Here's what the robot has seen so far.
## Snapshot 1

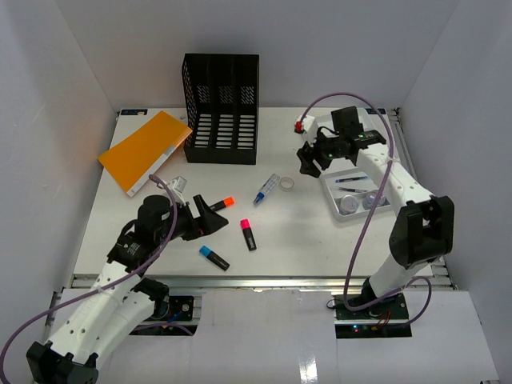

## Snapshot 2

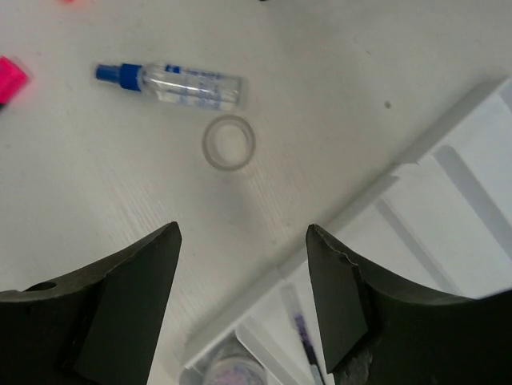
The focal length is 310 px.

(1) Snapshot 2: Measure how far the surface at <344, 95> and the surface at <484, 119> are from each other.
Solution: 150 mm.
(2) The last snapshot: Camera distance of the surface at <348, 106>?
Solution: 312 mm.
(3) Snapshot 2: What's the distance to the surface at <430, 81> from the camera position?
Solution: 317 mm.
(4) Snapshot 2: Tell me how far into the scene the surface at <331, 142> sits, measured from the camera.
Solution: 313 mm.
